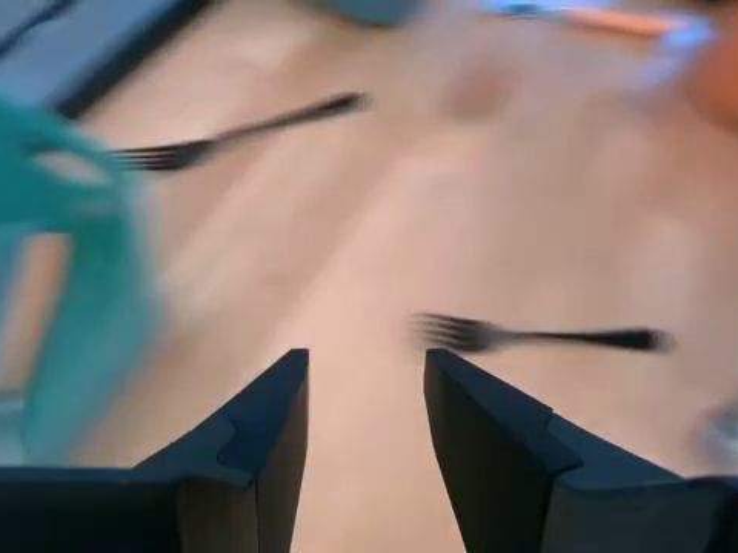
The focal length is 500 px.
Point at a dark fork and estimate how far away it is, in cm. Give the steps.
Pixel: (463, 335)
Opposite edges: (419, 331), (669, 348)
Size in pixels = sqrt((669 - 419)^2 + (348 - 331)^2) = 251 px
Physical size ≈ 17.2 cm
Depth = focal length * physical size / size in pixels = 500 * 17.2 / 251 = 34.3 cm
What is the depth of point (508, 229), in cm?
37.5
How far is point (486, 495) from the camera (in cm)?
7.6
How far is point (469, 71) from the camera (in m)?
0.450
